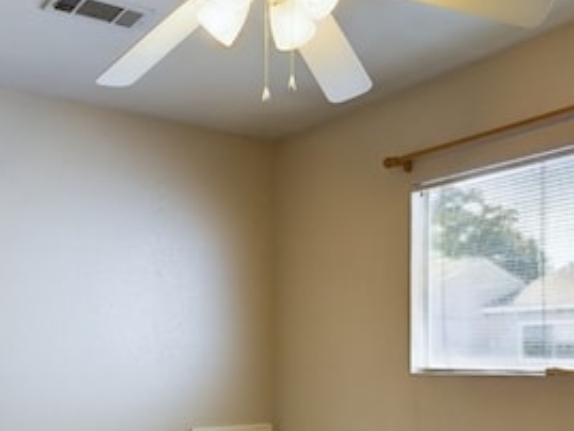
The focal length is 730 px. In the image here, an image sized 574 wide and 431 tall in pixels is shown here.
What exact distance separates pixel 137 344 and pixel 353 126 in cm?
160

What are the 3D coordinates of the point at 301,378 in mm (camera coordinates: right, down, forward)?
(77, 929, 4032)

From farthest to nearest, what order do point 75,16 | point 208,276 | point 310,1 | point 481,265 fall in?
point 208,276 → point 481,265 → point 75,16 → point 310,1

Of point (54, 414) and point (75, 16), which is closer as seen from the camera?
point (75, 16)

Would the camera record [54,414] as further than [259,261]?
No

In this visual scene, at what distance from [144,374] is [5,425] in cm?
76

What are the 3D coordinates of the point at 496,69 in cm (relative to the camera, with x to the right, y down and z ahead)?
(86, -59, 319)

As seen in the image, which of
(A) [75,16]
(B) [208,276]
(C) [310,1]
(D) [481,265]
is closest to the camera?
(C) [310,1]

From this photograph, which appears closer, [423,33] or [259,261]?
[423,33]

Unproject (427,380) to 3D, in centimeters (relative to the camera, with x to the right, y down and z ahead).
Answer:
(64, 76, 331)

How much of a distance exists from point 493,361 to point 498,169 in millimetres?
809

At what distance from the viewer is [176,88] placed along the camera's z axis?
3.52 meters

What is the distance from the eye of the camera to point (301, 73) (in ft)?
11.1

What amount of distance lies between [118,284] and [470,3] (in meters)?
2.49

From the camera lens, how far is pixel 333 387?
381 cm

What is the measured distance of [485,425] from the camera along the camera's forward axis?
3.04m

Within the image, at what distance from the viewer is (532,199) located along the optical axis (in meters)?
3.04

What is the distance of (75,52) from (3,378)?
1.50m

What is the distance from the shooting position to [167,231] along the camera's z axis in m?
3.90

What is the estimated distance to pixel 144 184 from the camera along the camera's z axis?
3841 millimetres

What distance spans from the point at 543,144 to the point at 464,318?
0.82 meters

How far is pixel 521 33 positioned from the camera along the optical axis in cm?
301

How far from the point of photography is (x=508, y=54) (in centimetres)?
314
